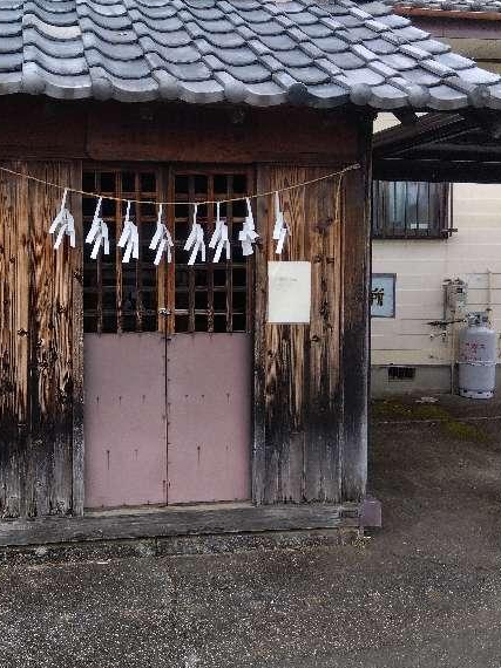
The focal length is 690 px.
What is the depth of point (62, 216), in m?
4.578
